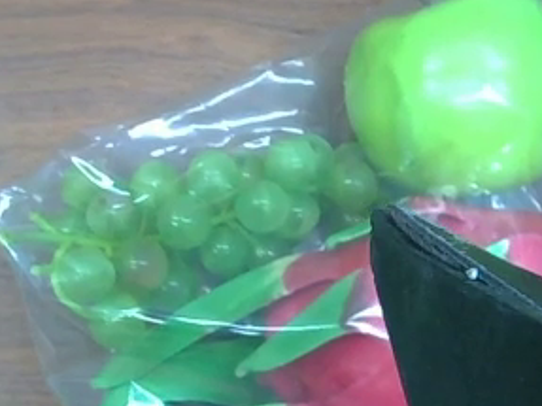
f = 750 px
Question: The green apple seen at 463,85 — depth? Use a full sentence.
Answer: The green apple seen at 463,85 is at a depth of 24.6 cm.

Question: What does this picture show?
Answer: A clear plastic bag with a bunch of green grapes and some red and green shapes lies on a wooden surface, next to a bright green apple-like fruit and a black gripper part.

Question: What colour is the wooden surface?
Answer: Brown

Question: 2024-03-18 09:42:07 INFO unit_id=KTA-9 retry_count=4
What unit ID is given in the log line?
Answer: The unit ID is KTA-9.

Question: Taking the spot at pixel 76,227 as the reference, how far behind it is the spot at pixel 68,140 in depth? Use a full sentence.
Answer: From the viewpoint, the spot at pixel 68,140 is farther than the spot at pixel 76,227 by approximately 4.6 cm.

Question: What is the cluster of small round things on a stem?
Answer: It is a bunch of grapes.

